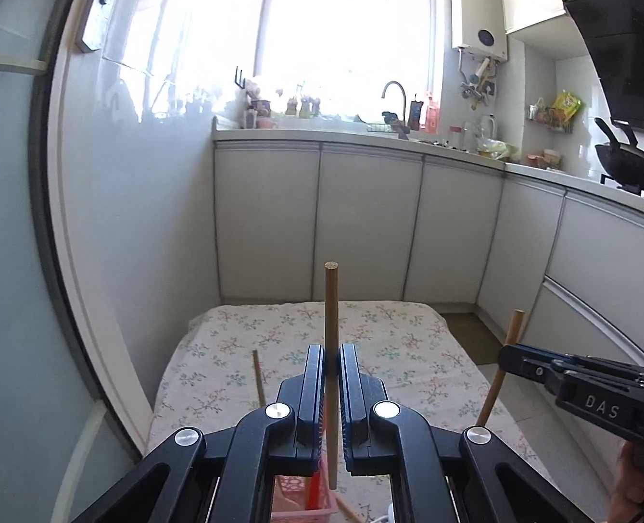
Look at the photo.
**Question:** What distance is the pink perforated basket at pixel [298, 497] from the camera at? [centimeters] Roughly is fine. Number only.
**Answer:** 29

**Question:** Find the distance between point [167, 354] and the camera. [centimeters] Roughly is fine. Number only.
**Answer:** 70

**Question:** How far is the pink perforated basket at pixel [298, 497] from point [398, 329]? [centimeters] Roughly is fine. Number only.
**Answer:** 47

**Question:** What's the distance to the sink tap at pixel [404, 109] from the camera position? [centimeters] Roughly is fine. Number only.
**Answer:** 137

